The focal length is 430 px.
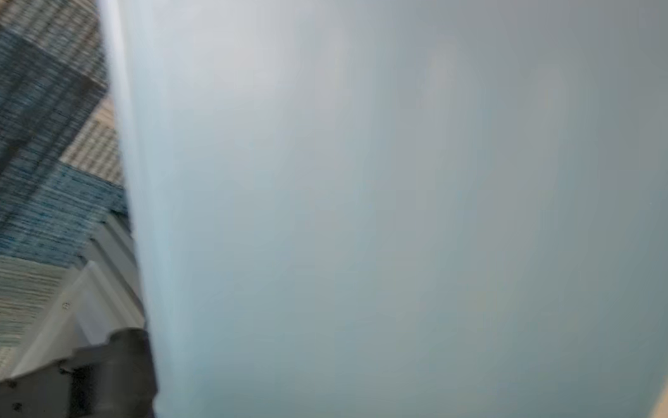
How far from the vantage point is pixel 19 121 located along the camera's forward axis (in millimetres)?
560

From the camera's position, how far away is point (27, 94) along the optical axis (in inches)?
21.72

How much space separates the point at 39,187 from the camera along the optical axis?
61.4cm

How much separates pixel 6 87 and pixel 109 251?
0.247m

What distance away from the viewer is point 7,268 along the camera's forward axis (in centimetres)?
64.0

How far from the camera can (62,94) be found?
576 mm

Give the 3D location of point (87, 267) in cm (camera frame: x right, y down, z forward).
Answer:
(-36.9, 8.0, 68.6)

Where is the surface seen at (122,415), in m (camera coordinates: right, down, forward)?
(-0.175, 0.159, 0.384)

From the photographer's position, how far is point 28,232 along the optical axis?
63.4cm

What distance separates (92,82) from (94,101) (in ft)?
0.087

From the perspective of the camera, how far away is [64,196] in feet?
2.110

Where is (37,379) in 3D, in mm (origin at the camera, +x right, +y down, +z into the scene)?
(-245, 130, 386)

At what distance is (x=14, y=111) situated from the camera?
551 mm

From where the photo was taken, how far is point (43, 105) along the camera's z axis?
0.569 m
